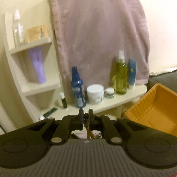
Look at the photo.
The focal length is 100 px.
**quick q: the point at (39, 85) under 10 centimetres from the cam? Yes or no?**
no

**Estimate the camera's range to the point at (25, 19).**
approximately 23 centimetres

**Could you estimate how far the blue bottle at (78, 92) is from the camera?**
approximately 33 centimetres

**Which is nearer to the camera, would you say: the point at (28, 159) or the point at (166, 81)?**
the point at (28, 159)

**For my depth test, please say which of the point at (168, 96) and the point at (34, 90) is the farther object.**
the point at (168, 96)

